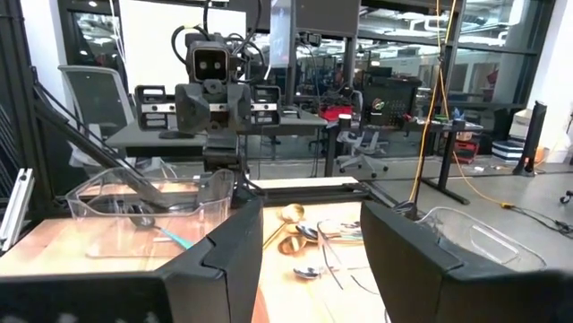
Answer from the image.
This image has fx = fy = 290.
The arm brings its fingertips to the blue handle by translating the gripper 22.1 cm left, 23.0 cm down and 31.5 cm forward.
